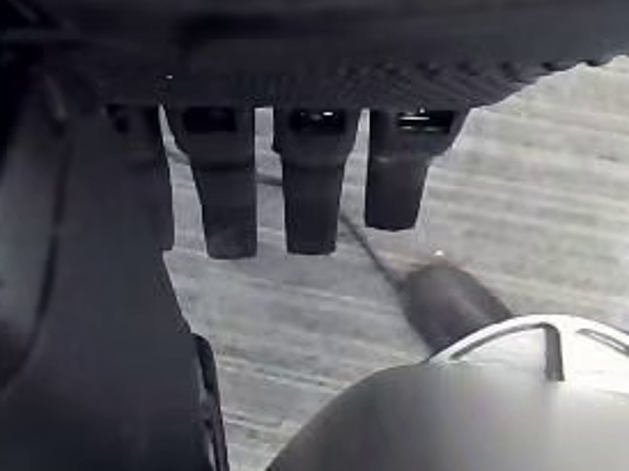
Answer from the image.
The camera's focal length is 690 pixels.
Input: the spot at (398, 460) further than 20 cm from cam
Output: No.
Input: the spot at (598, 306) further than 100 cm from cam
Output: No.
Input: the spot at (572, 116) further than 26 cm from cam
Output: Yes.
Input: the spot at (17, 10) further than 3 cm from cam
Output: Yes.
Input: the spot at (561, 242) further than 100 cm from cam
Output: No.
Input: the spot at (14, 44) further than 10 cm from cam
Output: No.
